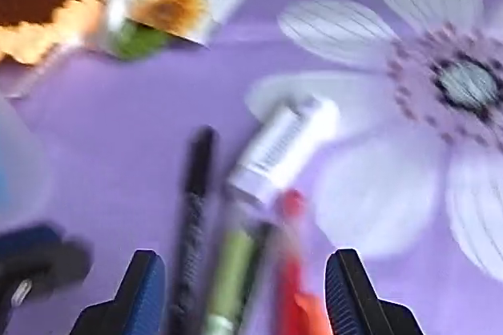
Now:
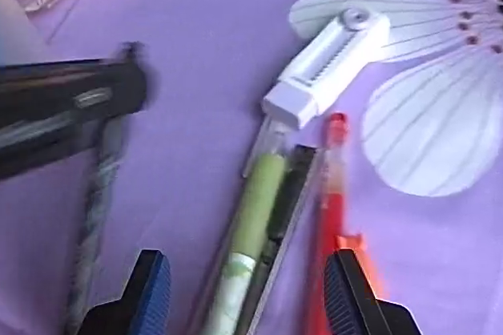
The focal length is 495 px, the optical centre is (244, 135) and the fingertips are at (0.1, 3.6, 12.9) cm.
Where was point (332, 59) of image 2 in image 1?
[285, 144]
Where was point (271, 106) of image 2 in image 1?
[233, 188]
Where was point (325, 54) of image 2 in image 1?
[279, 140]
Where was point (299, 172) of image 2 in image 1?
[261, 244]
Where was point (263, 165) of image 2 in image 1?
[229, 239]
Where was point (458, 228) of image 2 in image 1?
[399, 283]
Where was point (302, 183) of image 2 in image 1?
[264, 254]
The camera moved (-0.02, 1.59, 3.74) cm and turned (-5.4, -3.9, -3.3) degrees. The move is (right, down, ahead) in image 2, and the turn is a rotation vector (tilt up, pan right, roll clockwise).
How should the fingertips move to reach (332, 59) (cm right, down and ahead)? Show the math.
Match in image 1: (285, 144)
Lens distortion: small
Corrected for the turn = (285, 144) rotated by (5.4, 3.9, 3.3) degrees = (320, 101)
Parallax in y = 101 − 59 = 42 px
Pixels from centre = 101 − 135 = -34 px
Depth = (focal length × move down − pixels from centre × move ahead) ÷ parallax = (495 × 1.59 − (-34) × 3.74) ÷ 42 = (787.05 − (-127.16)) ÷ 42 = 914.21 ÷ 42 = 21.8 cm
Right of the camera = (x − centre x) × depth ÷ focal length = (332 − 244) × 21.8 ÷ 495 = 3.9 cm
Down from the camera = (y − centre y) × depth ÷ focal length = (59 − 135) × 21.8 ÷ 495 = -3.3 cm
Offset = (right, down, depth) − fingertips = (3.9, -3.3, 21.8) − (0.1, 3.6, 12.9) = (3.8, -6.9, 8.9) cm
Between the fingers? no
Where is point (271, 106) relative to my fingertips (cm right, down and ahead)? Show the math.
Match in image 1: (233, 188)
Lens distortion: small
Corrected for the turn = (233, 188) rotated by (5.4, 3.9, 3.3) degrees = (265, 141)
Parallax in y = 141 − 106 = 35 px
Pixels from centre = 141 − 135 = 6 px
Depth = (focal length × move down − pixels from centre × move ahead) ÷ parallax = (495 × 1.59 − 6 × 3.74) ÷ 35 = (787.05 − 22.44) ÷ 35 = 764.61 ÷ 35 = 21.8 cm
Right of the camera = (x − centre x) × depth ÷ focal length = (271 − 244) × 21.8 ÷ 495 = 1.2 cm
Down from the camera = (y − centre y) × depth ÷ focal length = (106 − 135) × 21.8 ÷ 495 = -1.3 cm
Offset = (right, down, depth) − fingertips = (1.2, -1.3, 21.8) − (0.1, 3.6, 12.9) = (1.1, -4.9, 8.9) cm
Between the fingers? no
